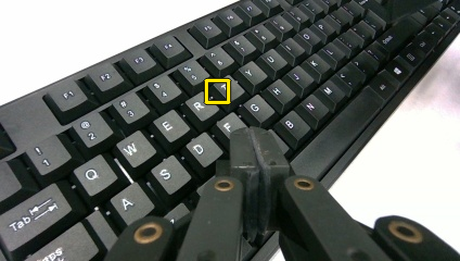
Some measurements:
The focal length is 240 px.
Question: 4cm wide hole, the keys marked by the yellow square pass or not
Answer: yes

